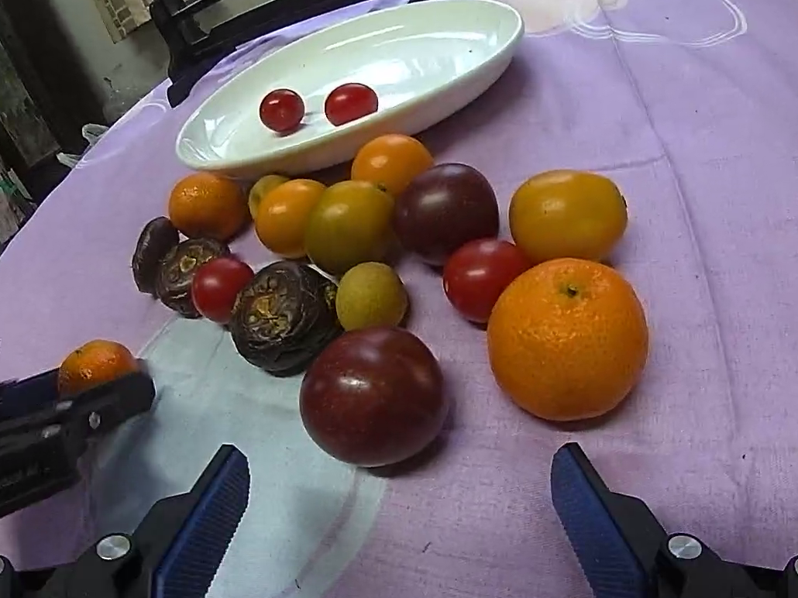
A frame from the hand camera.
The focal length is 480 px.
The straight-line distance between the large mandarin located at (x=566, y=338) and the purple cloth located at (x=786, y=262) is 0.102 m.
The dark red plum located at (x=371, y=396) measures 0.041 m across.
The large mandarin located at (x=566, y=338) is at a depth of 0.111 m.
